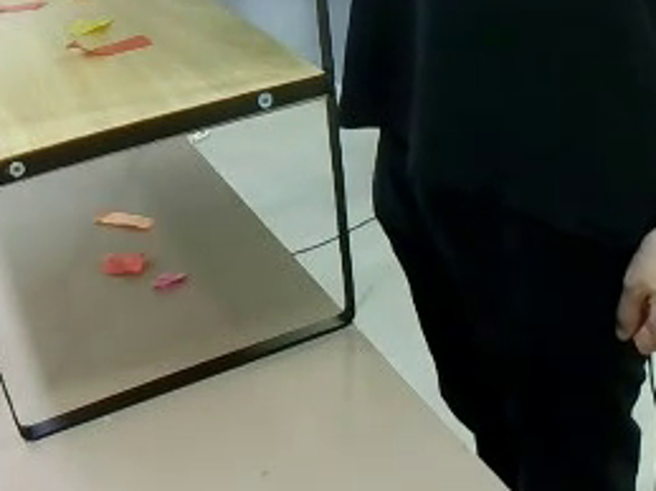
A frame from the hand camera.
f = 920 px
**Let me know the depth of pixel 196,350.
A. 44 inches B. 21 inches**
B. 21 inches

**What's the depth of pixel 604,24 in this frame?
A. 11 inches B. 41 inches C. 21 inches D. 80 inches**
C. 21 inches

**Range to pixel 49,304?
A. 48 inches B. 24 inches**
B. 24 inches

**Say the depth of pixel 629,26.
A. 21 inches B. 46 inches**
A. 21 inches

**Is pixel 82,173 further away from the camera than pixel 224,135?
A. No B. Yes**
A. No

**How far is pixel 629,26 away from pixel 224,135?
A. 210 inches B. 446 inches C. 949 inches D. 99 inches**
D. 99 inches

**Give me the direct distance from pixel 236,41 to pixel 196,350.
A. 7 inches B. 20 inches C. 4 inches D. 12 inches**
A. 7 inches

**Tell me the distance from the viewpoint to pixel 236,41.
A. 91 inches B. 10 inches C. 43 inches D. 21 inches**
D. 21 inches

